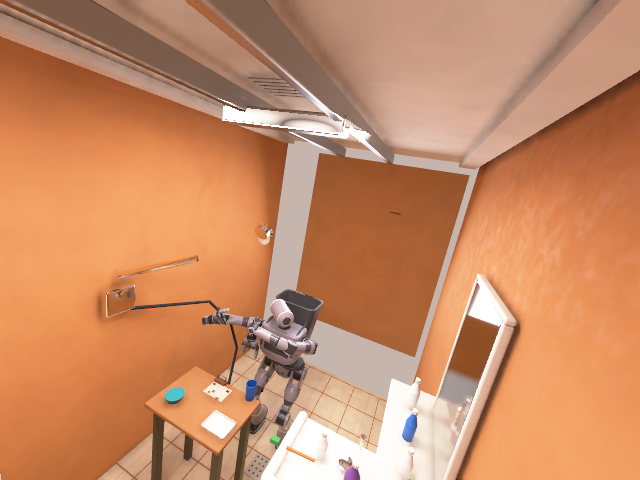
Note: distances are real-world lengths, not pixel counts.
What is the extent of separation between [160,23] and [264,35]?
1.637 feet

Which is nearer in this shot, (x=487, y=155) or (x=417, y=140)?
(x=487, y=155)

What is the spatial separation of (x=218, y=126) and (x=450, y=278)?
2326 millimetres

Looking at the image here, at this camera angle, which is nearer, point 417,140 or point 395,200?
point 417,140

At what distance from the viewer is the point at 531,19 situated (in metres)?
0.49

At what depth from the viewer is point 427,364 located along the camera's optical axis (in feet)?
7.54

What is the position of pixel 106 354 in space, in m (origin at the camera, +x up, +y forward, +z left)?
(-0.744, 1.707, 1.388)

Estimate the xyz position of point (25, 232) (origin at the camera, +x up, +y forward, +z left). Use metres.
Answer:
(0.035, 1.213, 1.360)

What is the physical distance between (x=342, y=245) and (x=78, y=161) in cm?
323.9

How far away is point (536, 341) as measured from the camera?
0.69 metres

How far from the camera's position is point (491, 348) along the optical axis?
865mm

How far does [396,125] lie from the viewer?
58.29 inches

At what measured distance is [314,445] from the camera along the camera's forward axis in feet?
4.83

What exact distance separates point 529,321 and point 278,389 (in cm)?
281.3

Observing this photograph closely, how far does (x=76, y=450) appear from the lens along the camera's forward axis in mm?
1684

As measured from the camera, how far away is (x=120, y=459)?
2013mm

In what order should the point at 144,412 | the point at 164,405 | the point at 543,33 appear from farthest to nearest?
the point at 144,412
the point at 164,405
the point at 543,33

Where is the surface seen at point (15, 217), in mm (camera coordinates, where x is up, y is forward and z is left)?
(100, 1171, 1358)

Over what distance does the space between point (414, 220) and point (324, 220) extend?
1346mm

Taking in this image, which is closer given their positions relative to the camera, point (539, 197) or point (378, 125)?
point (539, 197)

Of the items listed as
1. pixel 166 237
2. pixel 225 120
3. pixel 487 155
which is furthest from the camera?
pixel 166 237

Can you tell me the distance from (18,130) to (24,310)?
839 millimetres

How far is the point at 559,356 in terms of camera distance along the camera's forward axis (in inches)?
22.75
